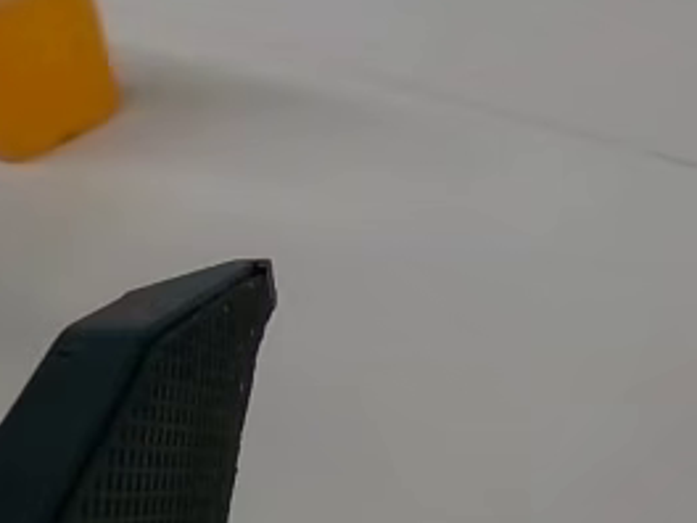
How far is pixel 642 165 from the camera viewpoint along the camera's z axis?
35.0 centimetres

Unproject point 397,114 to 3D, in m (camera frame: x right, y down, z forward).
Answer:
(0.020, -0.057, 0.404)

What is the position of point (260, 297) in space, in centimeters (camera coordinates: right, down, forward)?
(-0.8, 0.3, 10.2)

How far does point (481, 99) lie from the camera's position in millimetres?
404

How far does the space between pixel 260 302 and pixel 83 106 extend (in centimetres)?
34.2

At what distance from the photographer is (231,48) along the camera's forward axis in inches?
18.58

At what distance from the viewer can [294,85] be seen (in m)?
0.435

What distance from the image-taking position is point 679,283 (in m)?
0.296

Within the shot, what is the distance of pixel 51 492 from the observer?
6.6 centimetres

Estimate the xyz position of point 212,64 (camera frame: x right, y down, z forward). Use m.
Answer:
(-0.058, -0.086, 0.462)

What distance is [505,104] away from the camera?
0.397 metres

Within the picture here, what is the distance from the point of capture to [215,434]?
9.0 cm

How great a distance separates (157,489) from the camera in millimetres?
76
